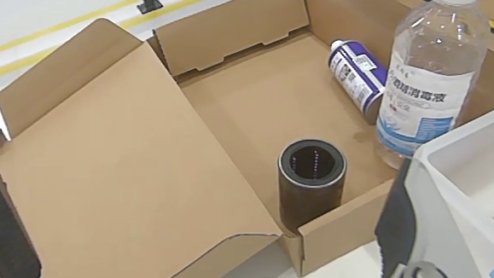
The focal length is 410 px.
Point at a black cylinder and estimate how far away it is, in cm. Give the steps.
Position in the image: (311, 165)
Opposite edges: (279, 185), (343, 185)
Apparent span = 343 - 279 = 64 px
True span ~ 4.6 cm
Depth = focal length * true span / apparent span = 410 * 4.6 / 64 = 29.5 cm
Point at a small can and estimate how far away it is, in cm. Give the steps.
Position in the image: (353, 65)
Opposite edges: (344, 89), (379, 62)
Apparent span = sqrt((379 - 344)**2 + (89 - 62)**2) = 44 px
True span ~ 4.4 cm
Depth = focal length * true span / apparent span = 410 * 4.4 / 44 = 41.0 cm
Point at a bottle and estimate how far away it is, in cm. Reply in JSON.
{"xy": [440, 46], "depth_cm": 28.1}
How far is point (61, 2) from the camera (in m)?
2.349
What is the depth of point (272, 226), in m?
0.283
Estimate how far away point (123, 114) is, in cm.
42.7
